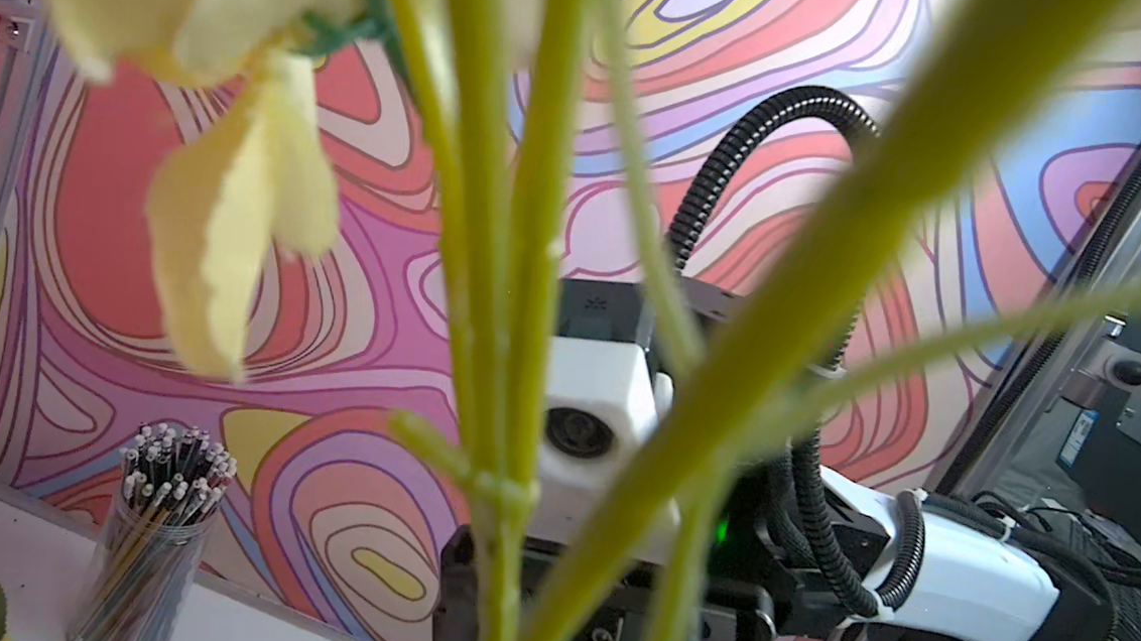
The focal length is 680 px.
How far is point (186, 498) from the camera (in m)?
0.54
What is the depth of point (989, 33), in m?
0.05
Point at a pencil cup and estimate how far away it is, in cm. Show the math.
Position in the image: (139, 570)
Opposite edges: (90, 574), (180, 606)
Span in pixels = √((180 - 90)² + (606 - 574)²) = 96 px
Physical span ≈ 7.7 cm
Distance from the camera = focal length × physical span / span in pixels = 680 × 7.7 / 96 = 54.5 cm
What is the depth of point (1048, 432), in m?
0.68
